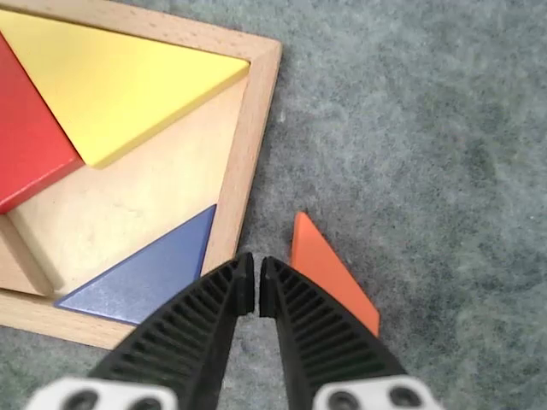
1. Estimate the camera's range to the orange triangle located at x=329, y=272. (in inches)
Approximately 5.5 inches
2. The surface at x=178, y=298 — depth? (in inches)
Approximately 4.1 inches
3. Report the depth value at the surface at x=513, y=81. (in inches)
Approximately 6.0 inches
